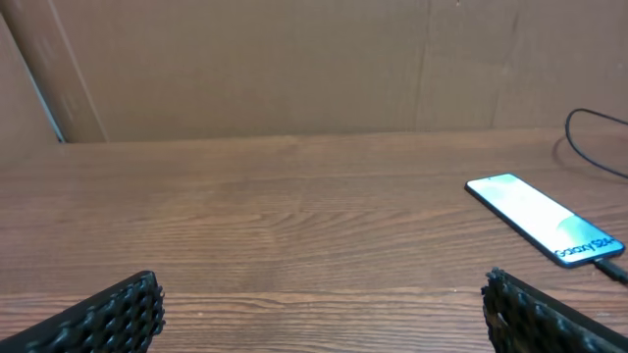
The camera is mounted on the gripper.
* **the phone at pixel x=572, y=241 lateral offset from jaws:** 26.6 centimeters right
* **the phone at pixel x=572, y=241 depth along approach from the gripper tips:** 19.3 centimeters
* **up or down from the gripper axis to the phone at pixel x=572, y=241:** down
